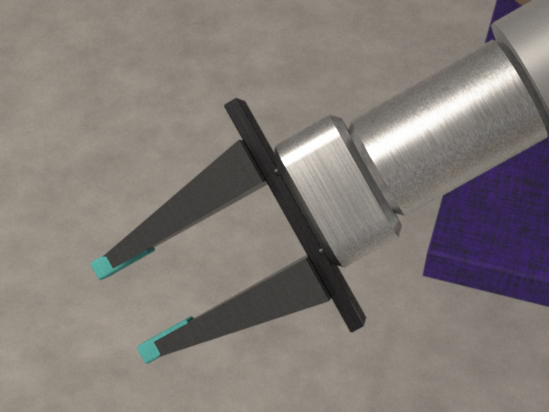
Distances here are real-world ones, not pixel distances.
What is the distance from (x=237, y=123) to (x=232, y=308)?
0.226 ft

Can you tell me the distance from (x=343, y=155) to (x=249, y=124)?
0.04 meters

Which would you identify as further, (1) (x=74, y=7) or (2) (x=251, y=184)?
(1) (x=74, y=7)

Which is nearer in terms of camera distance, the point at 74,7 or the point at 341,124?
the point at 341,124

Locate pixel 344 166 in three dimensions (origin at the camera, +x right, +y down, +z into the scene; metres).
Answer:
(0.026, -0.014, 0.455)

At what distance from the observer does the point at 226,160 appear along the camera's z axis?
17.80 inches

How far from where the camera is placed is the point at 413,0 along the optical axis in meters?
2.14

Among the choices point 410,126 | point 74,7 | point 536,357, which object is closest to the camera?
point 410,126

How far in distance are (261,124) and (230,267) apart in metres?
0.29

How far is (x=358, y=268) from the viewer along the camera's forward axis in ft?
5.68

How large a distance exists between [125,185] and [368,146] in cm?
139.8

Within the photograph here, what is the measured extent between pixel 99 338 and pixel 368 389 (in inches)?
14.19

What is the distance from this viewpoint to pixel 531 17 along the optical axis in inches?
17.33

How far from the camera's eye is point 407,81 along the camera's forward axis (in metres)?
2.00

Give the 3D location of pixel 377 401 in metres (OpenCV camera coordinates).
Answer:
(0.132, 0.250, 1.583)

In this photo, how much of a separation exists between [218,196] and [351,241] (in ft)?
0.17

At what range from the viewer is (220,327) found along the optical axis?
1.515 feet

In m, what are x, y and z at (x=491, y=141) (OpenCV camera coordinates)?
(0.078, -0.023, 0.444)

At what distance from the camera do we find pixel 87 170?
6.035 feet

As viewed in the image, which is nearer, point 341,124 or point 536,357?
point 341,124

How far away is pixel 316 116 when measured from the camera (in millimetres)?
1937

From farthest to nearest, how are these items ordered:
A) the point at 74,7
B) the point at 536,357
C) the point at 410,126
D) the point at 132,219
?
1. the point at 74,7
2. the point at 132,219
3. the point at 536,357
4. the point at 410,126

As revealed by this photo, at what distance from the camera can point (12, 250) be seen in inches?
68.11
